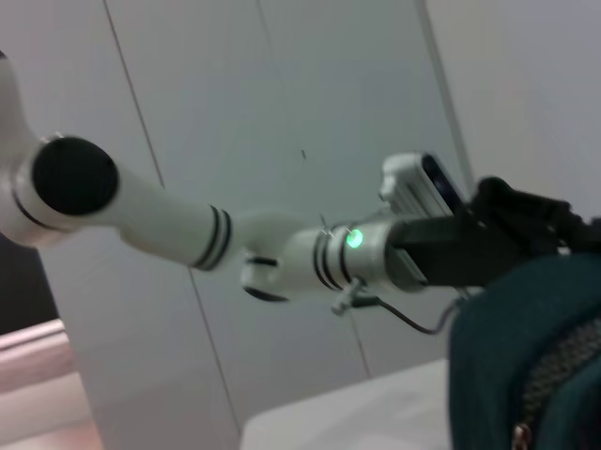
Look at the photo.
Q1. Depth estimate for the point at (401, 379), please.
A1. 624 mm

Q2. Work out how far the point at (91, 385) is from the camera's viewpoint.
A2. 1167 mm

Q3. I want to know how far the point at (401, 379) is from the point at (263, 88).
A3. 711 mm

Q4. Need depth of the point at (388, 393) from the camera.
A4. 598 mm

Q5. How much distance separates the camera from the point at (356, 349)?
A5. 1167 mm

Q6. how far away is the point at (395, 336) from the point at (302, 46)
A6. 616 mm

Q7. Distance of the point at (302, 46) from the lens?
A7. 1141 mm

